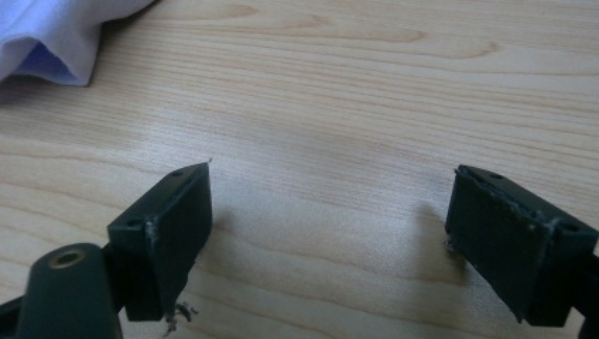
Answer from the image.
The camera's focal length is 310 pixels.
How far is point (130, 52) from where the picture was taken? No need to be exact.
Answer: 14 cm
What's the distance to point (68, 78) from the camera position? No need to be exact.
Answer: 13 cm
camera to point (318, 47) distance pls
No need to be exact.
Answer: 14 cm
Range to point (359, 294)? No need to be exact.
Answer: 9 cm
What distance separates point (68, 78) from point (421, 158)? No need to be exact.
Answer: 15 cm
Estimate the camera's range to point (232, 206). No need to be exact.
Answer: 10 cm
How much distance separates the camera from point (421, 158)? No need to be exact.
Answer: 11 cm
